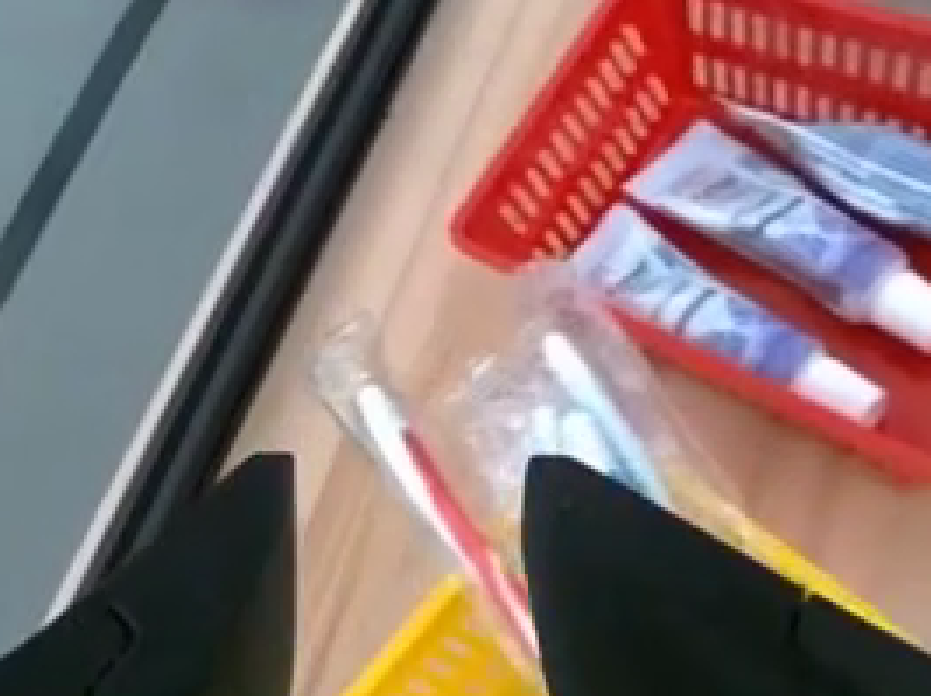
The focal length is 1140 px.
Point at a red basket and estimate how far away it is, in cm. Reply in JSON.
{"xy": [705, 29], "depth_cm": 34.8}
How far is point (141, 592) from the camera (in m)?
0.076
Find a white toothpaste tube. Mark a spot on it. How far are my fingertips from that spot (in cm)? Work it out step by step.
Where the fingertips would meet: pixel (419, 517), depth ≈ 11.0 cm
White toothpaste tube: pixel (712, 183), depth ≈ 35.0 cm
Ahead = object depth − fingertip depth = 35.0 − 11.0 = 24.0 cm
Right of the fingertips ≈ 11.3 cm
Down from the fingertips ≈ -6.1 cm
Total distance = √(ahead² + right² + down²) = √(24.0² + 11.3² + (-6.1)²) = 27.2 cm
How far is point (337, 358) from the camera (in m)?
0.286
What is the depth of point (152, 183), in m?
1.681
